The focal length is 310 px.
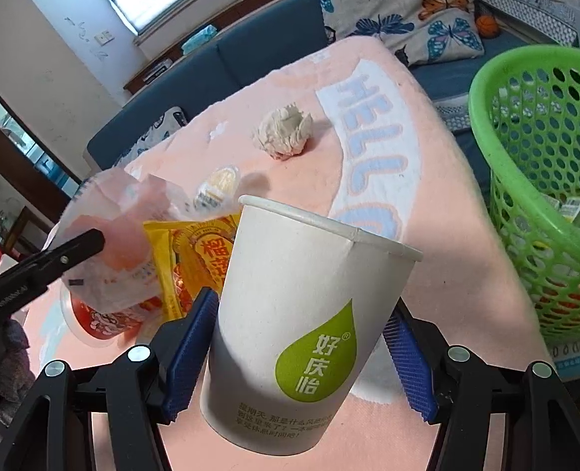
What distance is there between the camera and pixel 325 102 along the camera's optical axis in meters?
0.363

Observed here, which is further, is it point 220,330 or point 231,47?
point 231,47

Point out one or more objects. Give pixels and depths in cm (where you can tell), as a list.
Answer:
- green mesh basket [485,131]
- bag [116,251]: 20.6 cm
- pink tablecloth [396,466]: 12.1 cm
- white paper cup [296,331]: 8.2 cm

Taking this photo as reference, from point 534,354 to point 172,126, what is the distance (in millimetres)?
1476

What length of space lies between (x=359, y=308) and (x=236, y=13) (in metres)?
1.600

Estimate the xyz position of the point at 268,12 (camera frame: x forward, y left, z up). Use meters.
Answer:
(0.983, 0.093, 0.877)

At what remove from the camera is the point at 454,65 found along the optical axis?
0.750 metres

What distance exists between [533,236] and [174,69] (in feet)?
4.857

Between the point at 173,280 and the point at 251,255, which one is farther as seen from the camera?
the point at 173,280

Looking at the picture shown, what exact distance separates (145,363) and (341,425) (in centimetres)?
12.8

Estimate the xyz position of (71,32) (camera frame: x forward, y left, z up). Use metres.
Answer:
(1.119, 1.264, 1.114)

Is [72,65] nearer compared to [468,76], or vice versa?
[468,76]

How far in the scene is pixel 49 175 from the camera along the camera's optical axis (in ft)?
7.408

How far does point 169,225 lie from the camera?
214 millimetres

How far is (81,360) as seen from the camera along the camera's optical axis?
32.1 cm

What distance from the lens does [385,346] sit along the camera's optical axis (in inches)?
6.62

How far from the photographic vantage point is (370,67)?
14.14 inches

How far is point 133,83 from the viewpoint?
147.1cm
